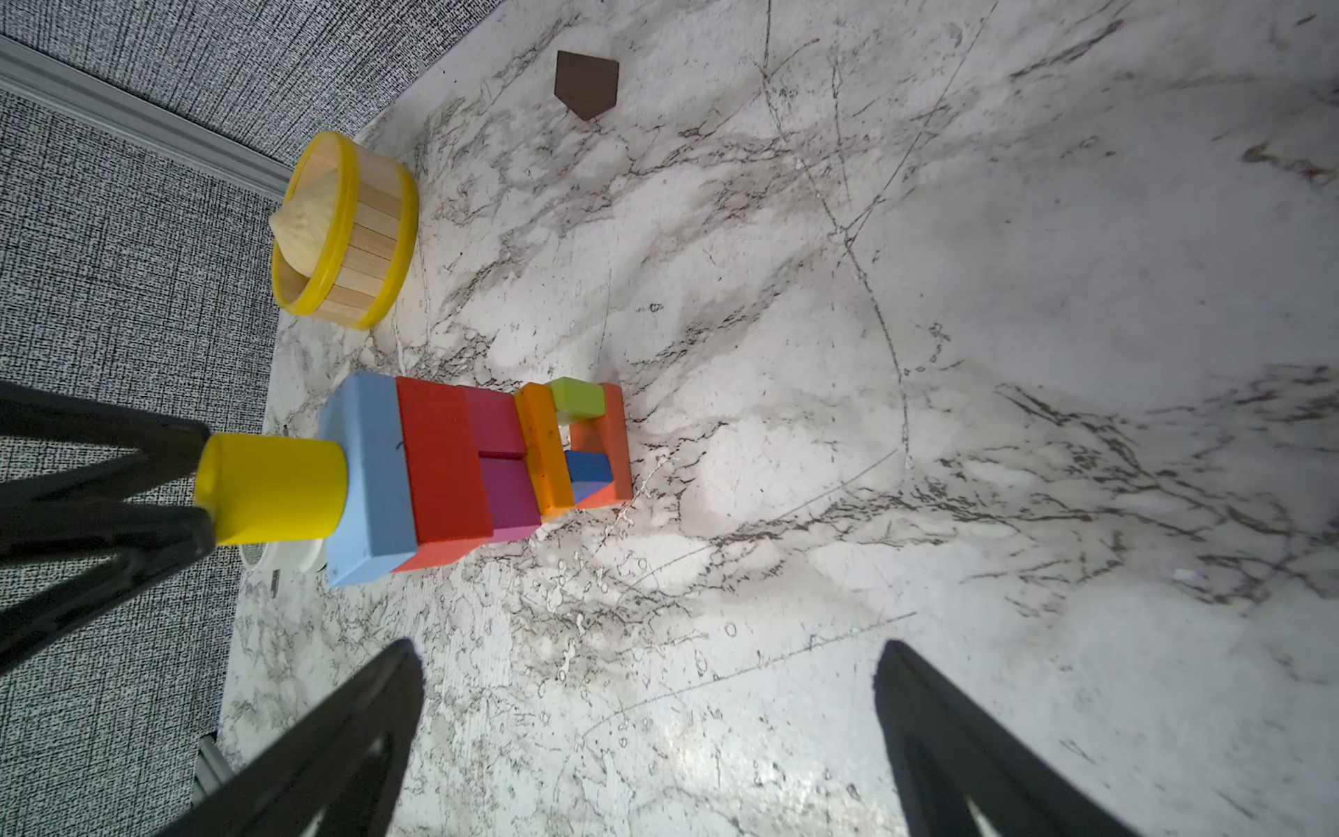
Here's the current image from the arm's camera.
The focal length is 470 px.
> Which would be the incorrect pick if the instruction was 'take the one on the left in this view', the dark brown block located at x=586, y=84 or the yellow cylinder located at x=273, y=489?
the dark brown block
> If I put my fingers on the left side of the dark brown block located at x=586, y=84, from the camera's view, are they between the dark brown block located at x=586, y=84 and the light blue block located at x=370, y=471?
yes
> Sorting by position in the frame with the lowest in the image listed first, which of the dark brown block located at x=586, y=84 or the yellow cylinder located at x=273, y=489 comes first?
the yellow cylinder
